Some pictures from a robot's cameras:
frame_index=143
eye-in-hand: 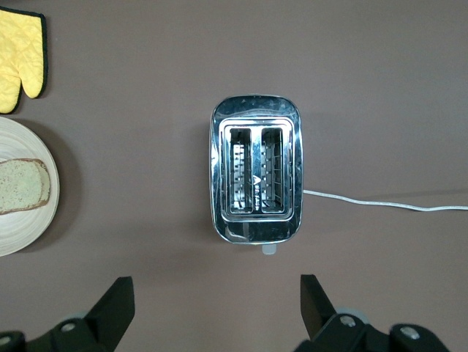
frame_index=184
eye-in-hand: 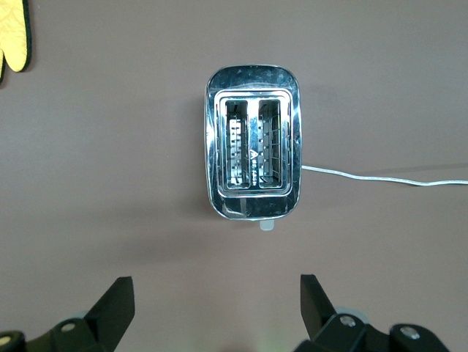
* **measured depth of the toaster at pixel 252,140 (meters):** 0.454
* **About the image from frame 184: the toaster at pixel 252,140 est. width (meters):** 0.156
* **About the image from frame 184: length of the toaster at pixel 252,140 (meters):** 0.246
